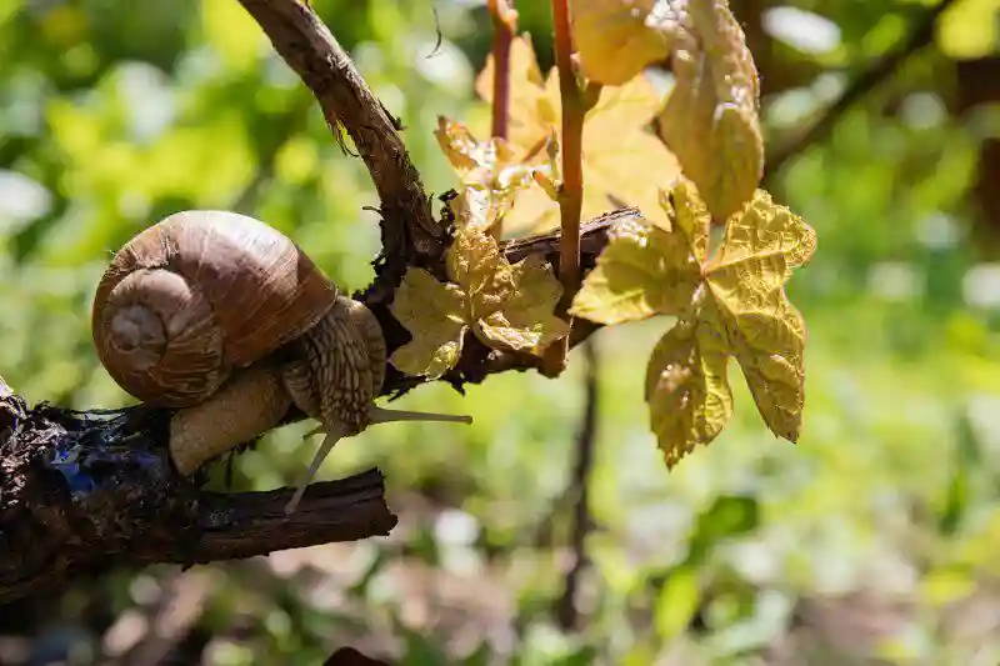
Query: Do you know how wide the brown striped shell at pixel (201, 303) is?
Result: 38 mm
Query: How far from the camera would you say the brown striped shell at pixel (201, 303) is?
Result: 250 mm
